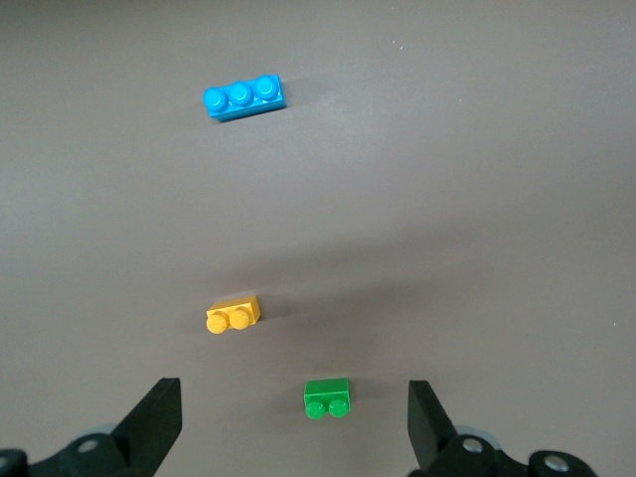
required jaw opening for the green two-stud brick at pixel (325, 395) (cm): 4.4
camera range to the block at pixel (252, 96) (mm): 464
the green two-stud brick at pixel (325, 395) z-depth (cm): 53.5
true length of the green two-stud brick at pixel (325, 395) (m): 0.062
